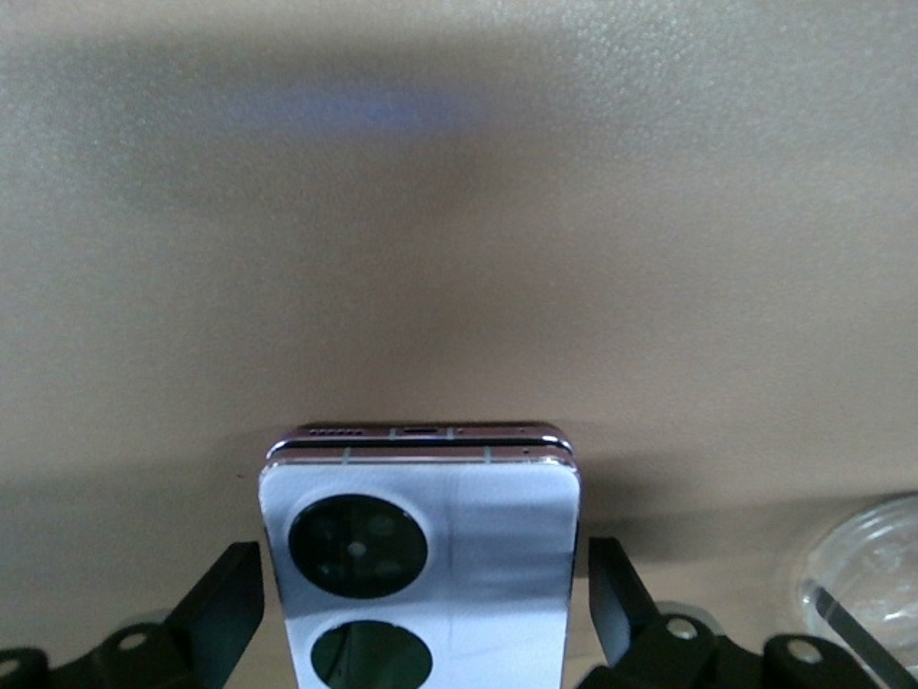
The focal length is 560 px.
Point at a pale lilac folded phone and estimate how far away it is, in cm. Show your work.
Location: (419, 567)
Opposite edges: (273, 556), (573, 556)
Span in the image = 573 − 273 = 300 px
Physical span ≈ 7.3 cm
Distance = focal length × physical span / span in the image = 560 × 7.3 / 300 = 13.6 cm
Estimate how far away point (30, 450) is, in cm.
13.7
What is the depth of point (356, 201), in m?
0.113
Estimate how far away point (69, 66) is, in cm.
10.3
